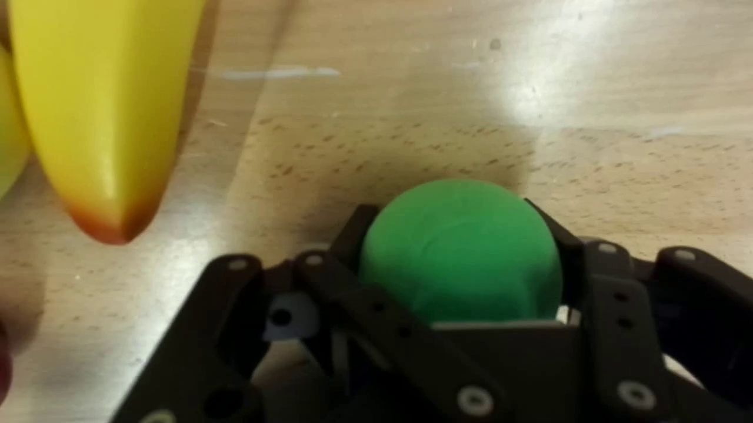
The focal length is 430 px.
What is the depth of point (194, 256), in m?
0.162
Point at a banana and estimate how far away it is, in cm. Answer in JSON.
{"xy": [100, 50], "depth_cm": 9.9}
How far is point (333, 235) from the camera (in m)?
0.164
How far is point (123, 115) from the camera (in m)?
0.107
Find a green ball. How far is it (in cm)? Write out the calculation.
Location: (459, 254)
Endpoints: (361, 254), (555, 247)
Span in pixels = sqrt((555 - 361)^2 + (254 - 247)^2) = 194 px
Real span: about 5.6 cm
Depth = focal length * real span / span in pixels = 430 * 5.6 / 194 = 12.4 cm
